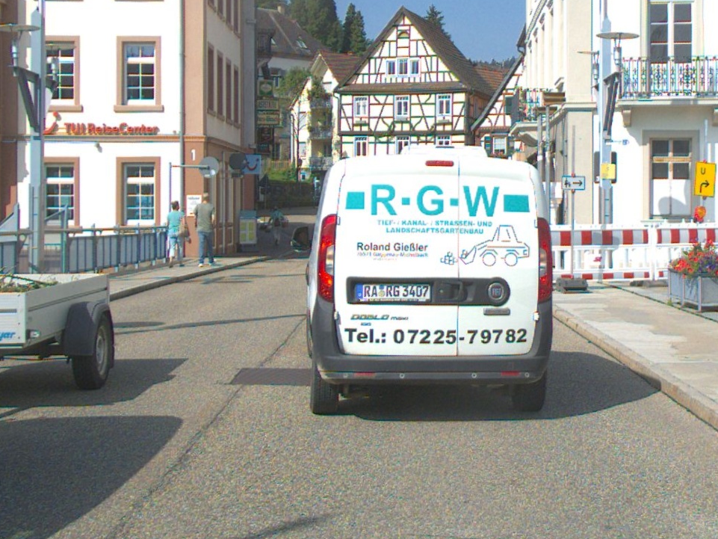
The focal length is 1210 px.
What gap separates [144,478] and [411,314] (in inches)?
86.1

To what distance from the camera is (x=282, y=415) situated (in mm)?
8922

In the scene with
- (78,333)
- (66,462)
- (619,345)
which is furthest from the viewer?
(619,345)

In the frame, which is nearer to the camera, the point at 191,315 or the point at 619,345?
the point at 619,345

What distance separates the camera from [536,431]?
26.9 ft

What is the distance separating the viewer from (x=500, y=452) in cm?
761

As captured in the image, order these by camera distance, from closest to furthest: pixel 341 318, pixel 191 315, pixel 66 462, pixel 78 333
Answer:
pixel 66 462, pixel 341 318, pixel 78 333, pixel 191 315

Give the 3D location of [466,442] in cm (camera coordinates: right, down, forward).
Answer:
(70, 108, 792)

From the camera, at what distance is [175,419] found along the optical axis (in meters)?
8.82

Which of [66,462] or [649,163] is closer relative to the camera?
[66,462]

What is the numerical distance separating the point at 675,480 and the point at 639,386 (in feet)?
11.8

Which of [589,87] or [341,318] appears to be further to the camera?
[589,87]

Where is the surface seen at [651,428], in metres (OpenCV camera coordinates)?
(2.04, 1.06, 8.33)

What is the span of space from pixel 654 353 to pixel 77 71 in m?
28.9

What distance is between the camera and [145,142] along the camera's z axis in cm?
3727

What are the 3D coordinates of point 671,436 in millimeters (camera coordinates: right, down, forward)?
(2096, 1073, 8012)

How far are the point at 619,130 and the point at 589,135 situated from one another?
0.69m

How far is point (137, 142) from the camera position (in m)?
37.3

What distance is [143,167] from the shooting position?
37.6 metres

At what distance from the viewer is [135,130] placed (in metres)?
37.3

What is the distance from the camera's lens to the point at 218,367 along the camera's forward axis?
11.6 metres

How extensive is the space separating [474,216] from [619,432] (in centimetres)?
172

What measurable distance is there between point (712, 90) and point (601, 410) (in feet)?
63.0
